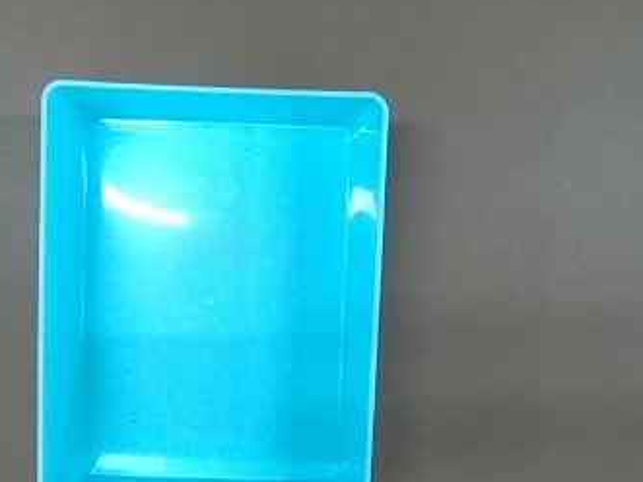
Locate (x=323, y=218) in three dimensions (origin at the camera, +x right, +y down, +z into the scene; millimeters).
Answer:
(0, -18, 640)

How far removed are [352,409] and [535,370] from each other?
0.563 ft

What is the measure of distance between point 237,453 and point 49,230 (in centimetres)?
25.0

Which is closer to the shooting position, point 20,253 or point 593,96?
point 20,253

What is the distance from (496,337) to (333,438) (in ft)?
0.54

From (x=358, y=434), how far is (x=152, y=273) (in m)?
0.21

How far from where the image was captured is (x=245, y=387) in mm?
632

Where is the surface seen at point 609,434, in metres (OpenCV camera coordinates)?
(0.252, 0.171, 0.667)

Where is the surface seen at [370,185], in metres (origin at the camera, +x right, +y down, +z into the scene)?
(0.036, -0.041, 0.582)

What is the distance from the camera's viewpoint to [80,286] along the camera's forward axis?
60.5 cm

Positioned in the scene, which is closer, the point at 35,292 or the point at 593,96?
the point at 35,292

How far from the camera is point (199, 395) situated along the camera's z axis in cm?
62.7

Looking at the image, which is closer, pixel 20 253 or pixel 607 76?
pixel 20 253

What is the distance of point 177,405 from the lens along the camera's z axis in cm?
62.5

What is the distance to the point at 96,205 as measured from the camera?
0.62 m

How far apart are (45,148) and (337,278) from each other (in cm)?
25.8

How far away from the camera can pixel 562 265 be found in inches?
26.08

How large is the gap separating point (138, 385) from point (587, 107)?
44.7 centimetres

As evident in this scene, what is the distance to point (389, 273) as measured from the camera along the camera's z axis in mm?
645

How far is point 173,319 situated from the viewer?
625 mm

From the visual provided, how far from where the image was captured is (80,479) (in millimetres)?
599
